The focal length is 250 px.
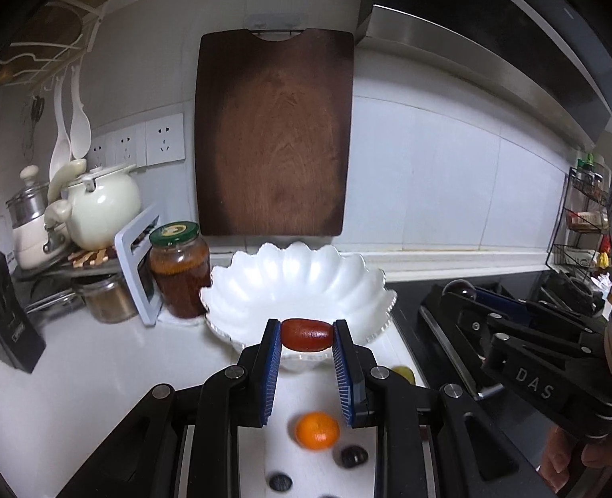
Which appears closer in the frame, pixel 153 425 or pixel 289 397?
pixel 153 425

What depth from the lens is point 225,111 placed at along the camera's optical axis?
1.153 ft

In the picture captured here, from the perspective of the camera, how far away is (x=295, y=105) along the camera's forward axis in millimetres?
359

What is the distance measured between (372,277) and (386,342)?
0.113m

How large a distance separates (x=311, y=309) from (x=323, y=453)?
0.240 m

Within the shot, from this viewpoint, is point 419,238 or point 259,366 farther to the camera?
point 419,238

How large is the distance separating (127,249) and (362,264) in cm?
38.2

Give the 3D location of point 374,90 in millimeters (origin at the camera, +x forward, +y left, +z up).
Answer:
(377, -127, 297)

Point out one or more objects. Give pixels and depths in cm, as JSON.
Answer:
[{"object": "teapot", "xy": [103, 208], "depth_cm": 28.4}, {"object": "jar", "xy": [181, 268], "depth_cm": 32.5}, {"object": "small oblong red fruit", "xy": [307, 334], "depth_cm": 11.6}, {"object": "white scalloped bowl", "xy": [293, 272], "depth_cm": 47.1}, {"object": "brown cutting board", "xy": [273, 139], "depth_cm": 38.2}, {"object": "orange fruit", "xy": [317, 430], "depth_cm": 18.9}]

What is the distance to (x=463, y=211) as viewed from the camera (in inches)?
19.66

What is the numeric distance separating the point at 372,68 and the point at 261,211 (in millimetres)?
346

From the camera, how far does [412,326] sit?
0.365 m

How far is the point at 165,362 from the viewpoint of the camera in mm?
284

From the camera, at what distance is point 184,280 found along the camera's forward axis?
33.4 cm

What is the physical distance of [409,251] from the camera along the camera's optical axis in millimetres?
529

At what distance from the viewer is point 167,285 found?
0.329 meters

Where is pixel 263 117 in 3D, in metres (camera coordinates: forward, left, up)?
(0.363, 0.070, 0.220)

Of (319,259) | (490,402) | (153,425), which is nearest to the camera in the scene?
(153,425)
